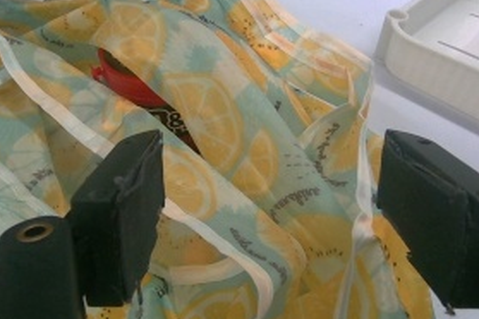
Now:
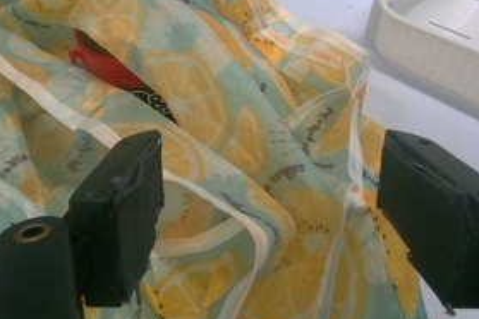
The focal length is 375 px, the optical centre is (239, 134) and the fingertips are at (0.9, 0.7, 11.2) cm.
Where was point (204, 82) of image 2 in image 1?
[221, 104]
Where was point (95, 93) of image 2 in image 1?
[114, 112]
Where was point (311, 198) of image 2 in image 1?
[323, 222]
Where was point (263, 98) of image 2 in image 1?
[279, 119]
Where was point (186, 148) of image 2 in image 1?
[198, 176]
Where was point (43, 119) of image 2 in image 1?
[62, 134]
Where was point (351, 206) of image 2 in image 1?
[360, 237]
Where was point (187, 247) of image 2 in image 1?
[208, 275]
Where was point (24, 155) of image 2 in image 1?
[50, 169]
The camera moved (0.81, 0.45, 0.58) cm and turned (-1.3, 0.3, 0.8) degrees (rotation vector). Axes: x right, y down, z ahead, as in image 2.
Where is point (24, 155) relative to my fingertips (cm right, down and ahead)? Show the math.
Match in image 1: (50, 169)
Lens distortion: small
Without the rotation = (50, 169) rotated by (1.3, -0.3, -0.8) degrees = (48, 163)
Disparity in x = 48 - 24 = 24 px
Pixels from centre = 48 - 239 = -191 px
Depth = (focal length * move right - pixels from centre * move ahead) / disparity = (375 * 0.81 - (-191) * 0.58) / 24 = (303.75 - (-110.78)) / 24 = 414.53 / 24 = 17.3 cm
Right of the camera = (x - centre x) * depth / focal length = (24 - 239) * 17.3 / 375 = -9.9 cm
Down from the camera = (y - centre y) * depth / focal length = (155 - 134) * 17.3 / 375 = 1.0 cm
From the fingertips = (right, down, depth) - fingertips = (-9.9, 1.0, 17.3) - (0.9, 0.7, 11.2) = (-10.8, 0.3, 6.1) cm
Between the fingers? no
